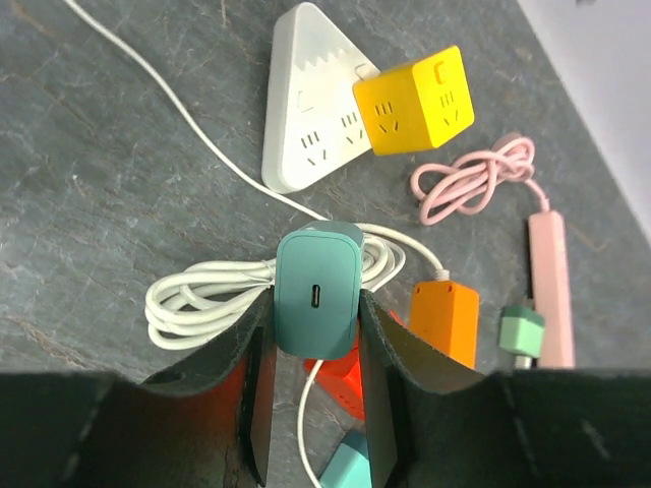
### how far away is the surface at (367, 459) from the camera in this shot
Approx. 28.4cm

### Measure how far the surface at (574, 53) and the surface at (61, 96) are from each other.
Approx. 62.6cm

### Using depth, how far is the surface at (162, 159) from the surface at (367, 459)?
Approx. 25.4cm

